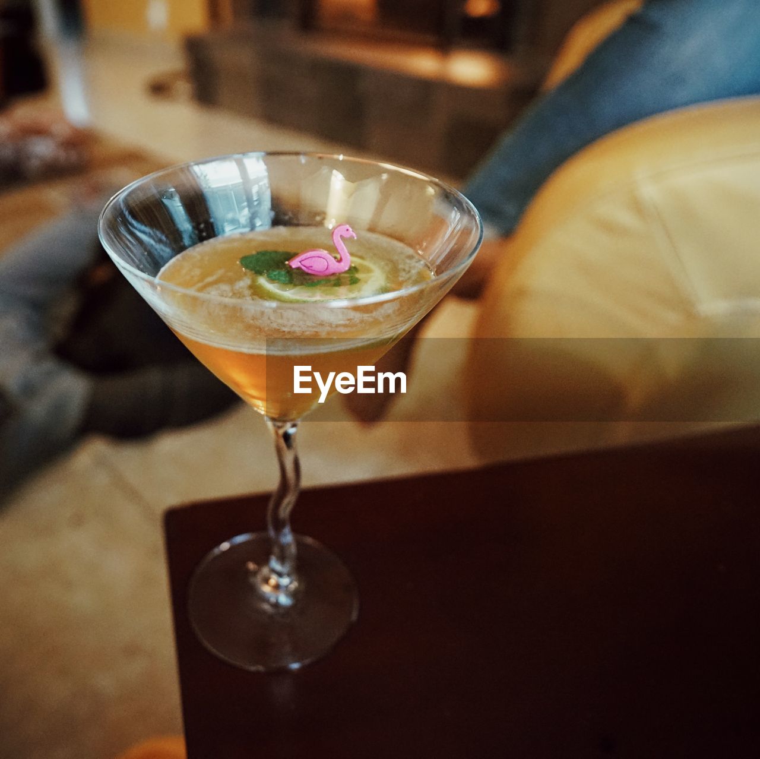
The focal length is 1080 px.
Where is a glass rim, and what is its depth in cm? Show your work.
Location: (282, 303)
Endpoints: (97, 230), (480, 236)
Apparent size = sqrt((480 - 97)**2 + (236 - 230)**2) = 383 px
Physical size ~ 11.5 cm
Distance from the camera = focal length * physical size / apparent size = 1080 * 11.5 / 383 = 32.4 cm
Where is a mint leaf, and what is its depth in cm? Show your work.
Location: (290, 274)
Endpoints: (239, 261), (358, 282)
Apparent size = sqrt((358 - 239)**2 + (282 - 261)**2) = 121 px
Physical size ~ 3.8 cm
Distance from the camera = focal length * physical size / apparent size = 1080 * 3.8 / 121 = 33.9 cm
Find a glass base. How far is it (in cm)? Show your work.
Location: (262, 619)
Endpoints: (187, 604), (358, 607)
Apparent size = sqrt((358 - 187)**2 + (607 - 604)**2) = 171 px
Physical size ~ 6.2 cm
Distance from the camera = focal length * physical size / apparent size = 1080 * 6.2 / 171 = 39.2 cm
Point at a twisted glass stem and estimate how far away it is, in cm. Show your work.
Location: (279, 520)
Endpoints: (277, 605), (287, 421)
Apparent size = sqrt((287 - 277)**2 + (605 - 421)**2) = 184 px
Physical size ~ 6.7 cm
Distance from the camera = focal length * physical size / apparent size = 1080 * 6.7 / 184 = 39.3 cm
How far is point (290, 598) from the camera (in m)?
0.401
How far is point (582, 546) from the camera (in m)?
0.409
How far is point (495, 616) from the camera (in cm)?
38.1
